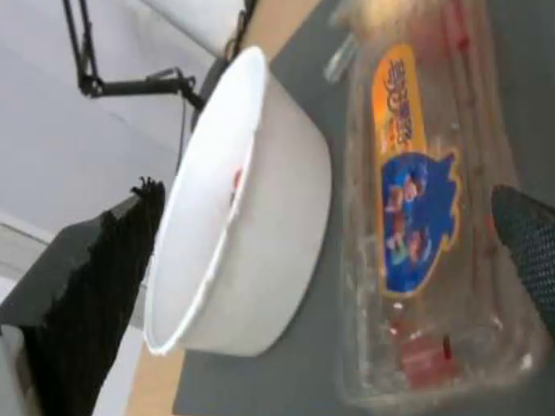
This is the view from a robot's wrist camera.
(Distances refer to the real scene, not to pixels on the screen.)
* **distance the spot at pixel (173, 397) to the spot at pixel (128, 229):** 18.1 inches
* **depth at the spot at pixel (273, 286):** 12.1 inches
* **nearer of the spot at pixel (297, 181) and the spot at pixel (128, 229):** the spot at pixel (128, 229)
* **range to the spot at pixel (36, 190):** 41.4 inches
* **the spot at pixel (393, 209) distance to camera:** 9.1 inches
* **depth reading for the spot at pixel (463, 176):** 8.2 inches
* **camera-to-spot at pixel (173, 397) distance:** 20.4 inches
